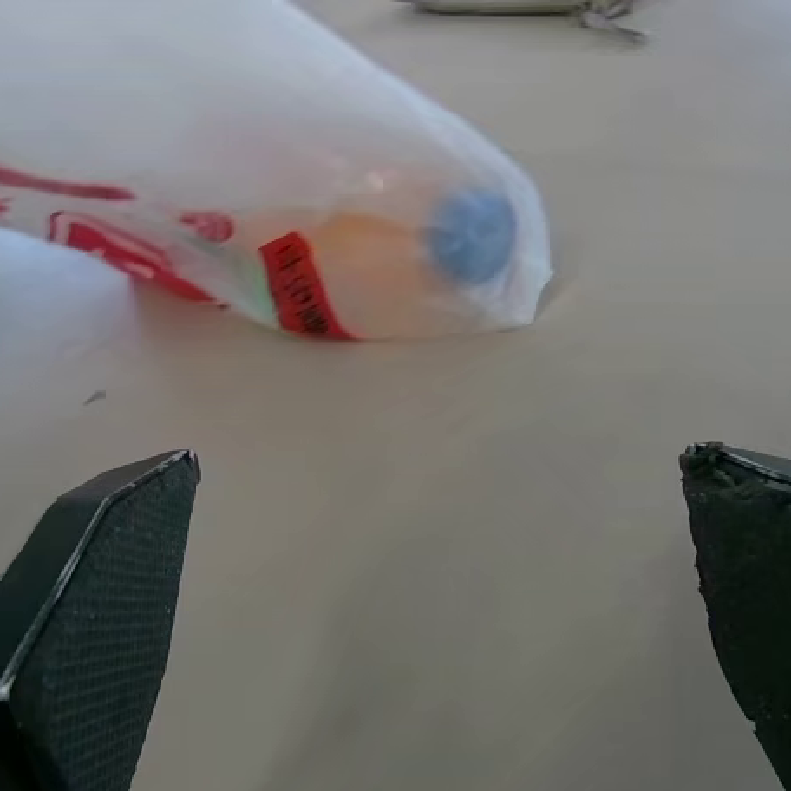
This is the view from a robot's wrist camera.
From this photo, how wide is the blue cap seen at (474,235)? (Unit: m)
0.03 m.
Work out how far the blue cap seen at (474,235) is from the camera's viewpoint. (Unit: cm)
21 cm.
